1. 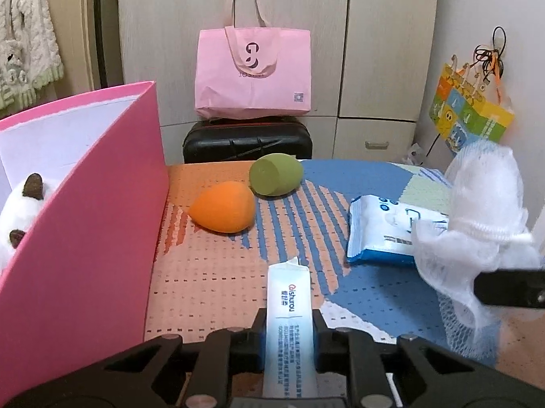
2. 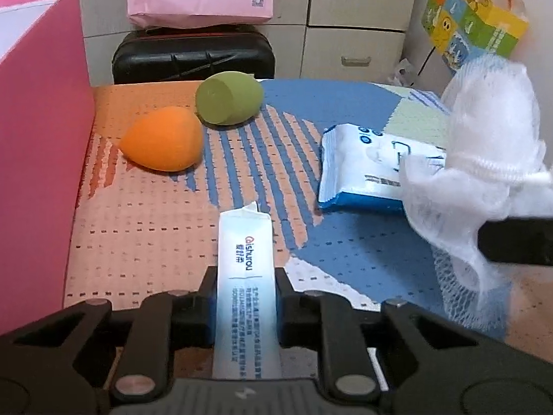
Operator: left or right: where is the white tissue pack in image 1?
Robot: right
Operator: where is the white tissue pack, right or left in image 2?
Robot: right
